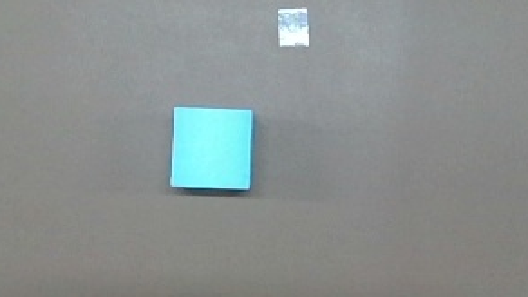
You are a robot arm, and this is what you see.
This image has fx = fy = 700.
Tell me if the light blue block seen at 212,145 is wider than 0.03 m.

yes

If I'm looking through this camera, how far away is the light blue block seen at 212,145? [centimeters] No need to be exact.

55 cm

